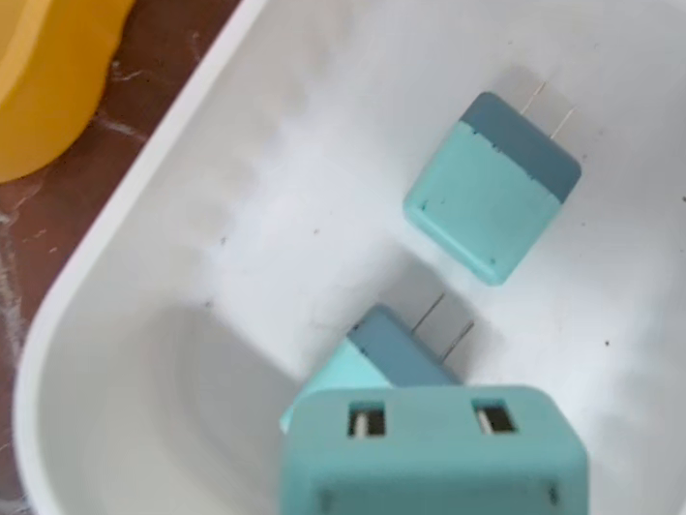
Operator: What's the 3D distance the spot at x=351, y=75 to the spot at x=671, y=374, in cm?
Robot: 14.1 cm
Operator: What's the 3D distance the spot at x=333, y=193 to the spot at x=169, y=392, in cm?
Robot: 8.0 cm
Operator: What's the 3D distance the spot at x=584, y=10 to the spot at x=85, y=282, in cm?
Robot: 18.3 cm
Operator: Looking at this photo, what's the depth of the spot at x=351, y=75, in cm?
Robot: 23.0 cm
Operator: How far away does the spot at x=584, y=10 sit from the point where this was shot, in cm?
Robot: 22.4 cm
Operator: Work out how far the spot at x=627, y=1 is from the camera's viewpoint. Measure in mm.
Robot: 222 mm
